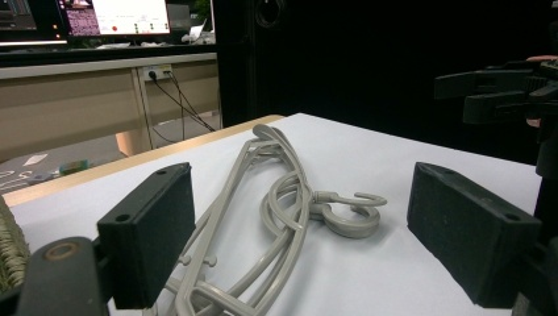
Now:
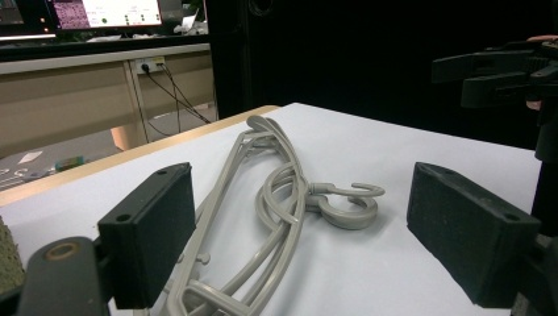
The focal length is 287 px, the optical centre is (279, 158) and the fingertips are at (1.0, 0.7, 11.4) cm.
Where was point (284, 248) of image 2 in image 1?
[289, 253]
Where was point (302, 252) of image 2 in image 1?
[305, 258]
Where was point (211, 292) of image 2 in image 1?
[218, 294]
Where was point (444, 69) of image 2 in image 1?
[446, 85]
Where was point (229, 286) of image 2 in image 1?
[235, 288]
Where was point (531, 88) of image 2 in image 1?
[530, 107]
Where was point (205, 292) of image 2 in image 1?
[212, 294]
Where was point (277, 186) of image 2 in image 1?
[281, 194]
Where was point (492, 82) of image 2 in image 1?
[493, 100]
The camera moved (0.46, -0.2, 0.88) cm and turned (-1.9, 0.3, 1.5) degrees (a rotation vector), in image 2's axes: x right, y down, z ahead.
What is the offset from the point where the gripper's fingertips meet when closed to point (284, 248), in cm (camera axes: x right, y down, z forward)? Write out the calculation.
Same point in image 1: (289, 253)
Lens distortion: small
With the camera's turn undone = (289, 253) rotated by (1.9, -0.3, -1.5) degrees = (290, 242)
Disparity in x = 290 - 284 = 6 px, too small to triangulate
Depth by eye ~ 26.1 cm
Right of the camera = (x - centre x) * depth / focal length = (284 - 279) * 26.1 / 287 = 0.5 cm
Down from the camera = (y - centre y) * depth / focal length = (248 - 158) * 26.1 / 287 = 8.2 cm
From the fingertips = (right, down, depth) - fingertips = (0.5, 8.2, 26.1) - (1.0, 0.7, 11.4) = (-0.5, 7.5, 14.7) cm
Between the fingers? no
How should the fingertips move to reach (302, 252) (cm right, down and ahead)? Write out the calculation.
Same point in image 1: (305, 258)
Lens distortion: small
With the camera's turn undone = (305, 258) rotated by (1.9, -0.3, -1.5) degrees = (306, 247)
Disparity in y = 247 - 252 = -5 px, too small to triangulate
Depth by eye ~ 28.5 cm
Right of the camera = (x - centre x) * depth / focal length = (302 - 279) * 28.5 / 287 = 2.3 cm
Down from the camera = (y - centre y) * depth / focal length = (252 - 158) * 28.5 / 287 = 9.3 cm
From the fingertips = (right, down, depth) - fingertips = (2.3, 9.3, 28.5) - (1.0, 0.7, 11.4) = (1.3, 8.6, 17.1) cm
Between the fingers? no
